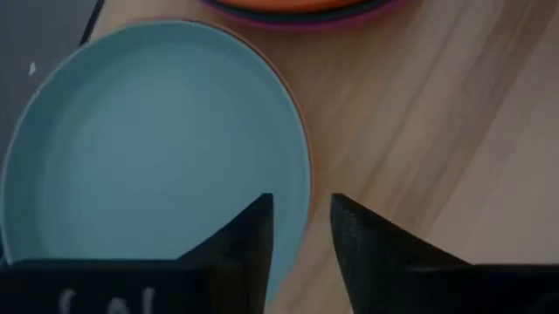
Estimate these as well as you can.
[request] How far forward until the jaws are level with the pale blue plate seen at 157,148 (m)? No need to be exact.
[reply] 0.08
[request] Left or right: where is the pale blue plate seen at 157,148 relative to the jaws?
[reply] left
